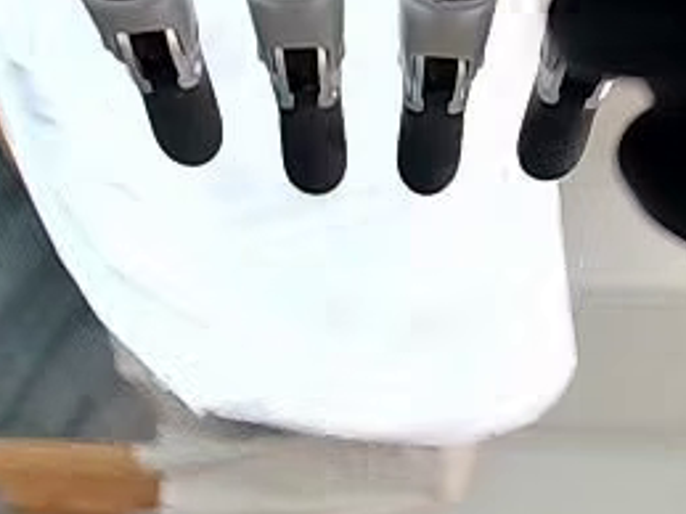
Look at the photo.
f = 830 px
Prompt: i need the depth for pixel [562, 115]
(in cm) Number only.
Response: 16.9

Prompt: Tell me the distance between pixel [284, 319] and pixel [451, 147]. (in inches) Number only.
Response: 20.6

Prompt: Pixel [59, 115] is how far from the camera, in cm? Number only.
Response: 60.0

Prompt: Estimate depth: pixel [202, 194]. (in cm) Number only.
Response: 64.4

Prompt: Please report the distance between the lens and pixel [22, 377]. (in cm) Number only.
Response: 108.1

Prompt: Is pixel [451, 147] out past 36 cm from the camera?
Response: nope

